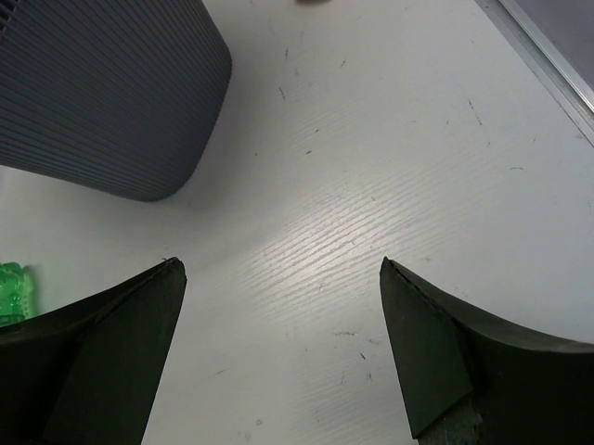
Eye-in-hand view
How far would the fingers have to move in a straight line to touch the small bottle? 36.3 centimeters.
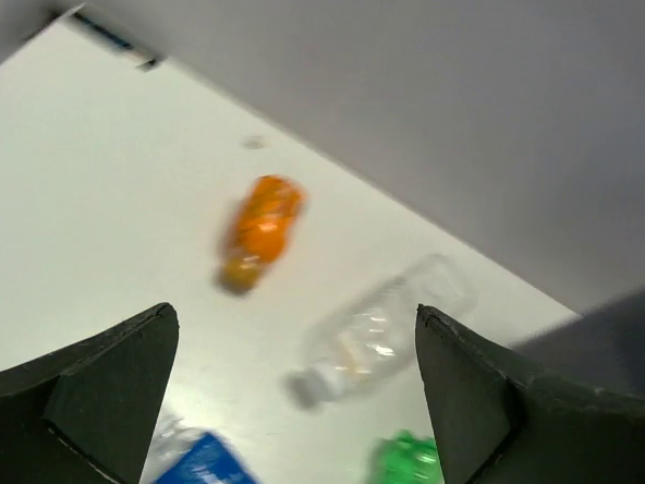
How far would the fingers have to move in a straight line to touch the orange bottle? 30.4 centimeters.
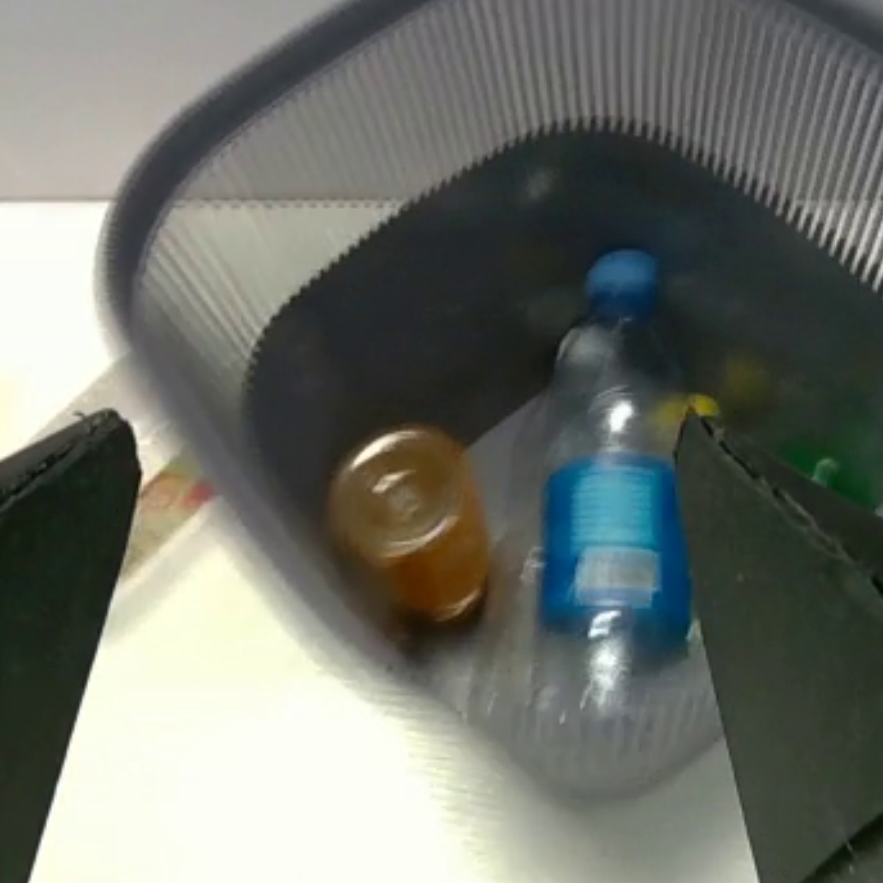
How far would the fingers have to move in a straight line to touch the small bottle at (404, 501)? 29.9 centimeters.
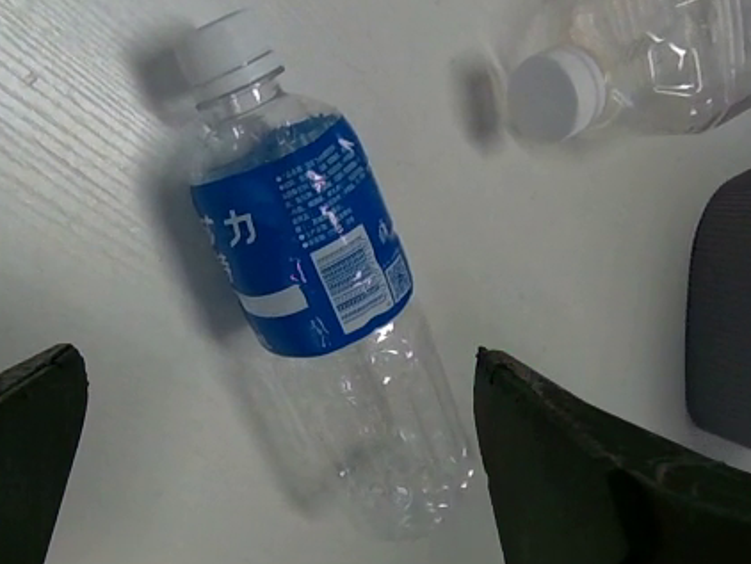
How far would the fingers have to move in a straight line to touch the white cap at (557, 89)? 21.3 centimeters.
